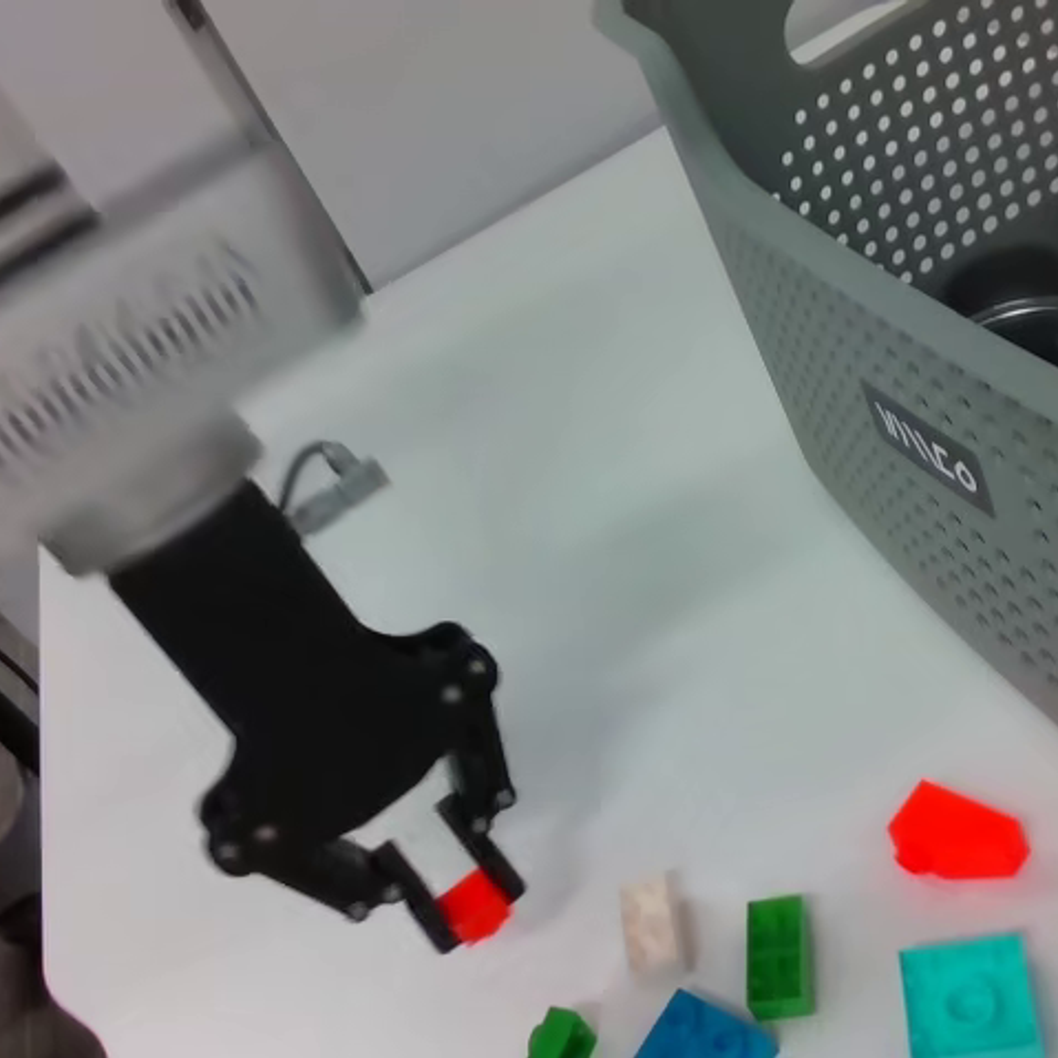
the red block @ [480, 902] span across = 1.8 centimetres
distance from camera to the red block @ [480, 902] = 39.4 centimetres
